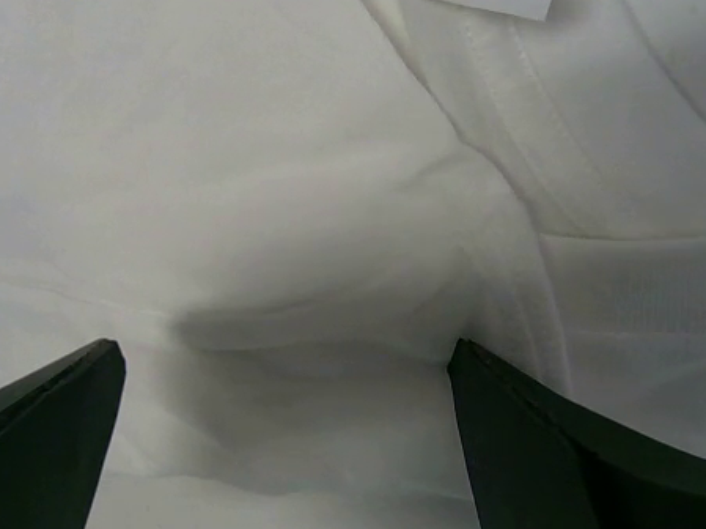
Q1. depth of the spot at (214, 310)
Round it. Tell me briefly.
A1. The spot at (214, 310) sits about 16 centimetres away.

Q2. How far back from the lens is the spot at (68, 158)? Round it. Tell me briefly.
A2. Roughly 16 centimetres.

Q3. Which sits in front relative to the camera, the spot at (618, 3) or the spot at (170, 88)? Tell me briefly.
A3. The spot at (618, 3) is the nearer one.

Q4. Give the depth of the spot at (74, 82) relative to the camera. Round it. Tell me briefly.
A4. Estimated at 16 centimetres.

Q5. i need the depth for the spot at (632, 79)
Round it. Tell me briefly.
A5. About 12 centimetres.

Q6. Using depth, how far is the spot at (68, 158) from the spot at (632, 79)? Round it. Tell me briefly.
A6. roughly 14 centimetres

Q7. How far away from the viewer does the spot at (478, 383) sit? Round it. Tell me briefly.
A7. It's about 13 centimetres away.

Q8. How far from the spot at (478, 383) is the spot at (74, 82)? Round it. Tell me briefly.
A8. They're about 12 centimetres apart.

